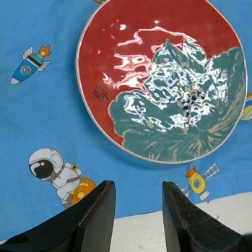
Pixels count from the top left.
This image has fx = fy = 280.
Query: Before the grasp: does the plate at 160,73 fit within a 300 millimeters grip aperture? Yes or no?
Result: Yes
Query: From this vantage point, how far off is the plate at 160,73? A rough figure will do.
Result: About 35 centimeters
